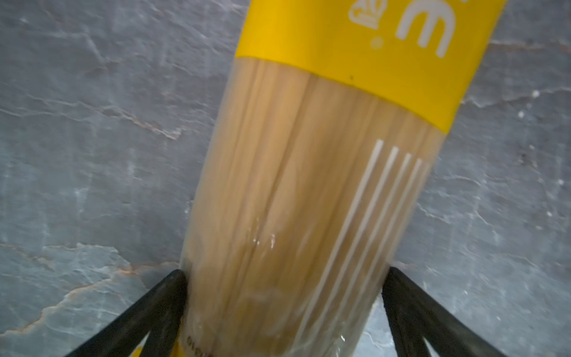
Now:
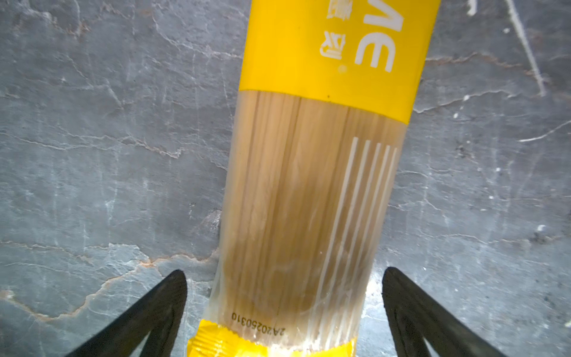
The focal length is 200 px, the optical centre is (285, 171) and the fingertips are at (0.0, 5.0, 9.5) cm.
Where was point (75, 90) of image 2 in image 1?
[41, 37]
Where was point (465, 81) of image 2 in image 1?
[537, 73]
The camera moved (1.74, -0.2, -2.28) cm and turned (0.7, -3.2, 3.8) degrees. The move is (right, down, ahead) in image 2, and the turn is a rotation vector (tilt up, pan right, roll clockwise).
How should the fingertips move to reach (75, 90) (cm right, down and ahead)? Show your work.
In image 1: (41, 37)
Lens distortion: small
With the camera's turn undone = (41, 37) rotated by (-0.7, 3.2, -3.8) degrees = (61, 64)
Shift in y = 64 - 90 = -26 px
Pixels from centre = 64 - 171 = -107 px
Depth = (focal length × move down - pixels from centre × move ahead) / shift = (200 × (-0.2) - (-107) × (-2.28)) / (-26) = (-40 - 243.96) / (-26) = -283.96 / (-26) = 10.9 cm
Right of the camera ≈ -11.4 cm
Down from the camera ≈ -4.1 cm
Offset = (right, down, depth) - fingertips = (-11.4, -4.1, 10.9) - (0.0, 5.0, 9.5) = (-11.4, -9.1, 1.4) cm
If I closed now, would that point be between the fingertips? no
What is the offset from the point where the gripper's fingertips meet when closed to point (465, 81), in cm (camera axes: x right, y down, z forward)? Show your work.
In image 1: (537, 73)
Lens distortion: small
With the camera's turn undone = (537, 73) rotated by (-0.7, 3.2, -3.8) degrees = (558, 51)
Shift in x = 558 - 465 = 93 px
Pixels from centre = 558 - 285 = 273 px
Depth = (focal length × move right - pixels from centre × move ahead) / shift = (200 × 1.74 - 273 × (-2.28)) / 93 = (348 - (-622.44)) / 93 = 970.44 / 93 = 10.4 cm
Right of the camera ≈ 9.4 cm
Down from the camera ≈ -4.4 cm
Offset = (right, down, depth) - fingertips = (9.4, -4.4, 10.4) - (0.0, 5.0, 9.5) = (9.4, -9.4, 0.9) cm
If I closed now, would that point be between the fingertips? no
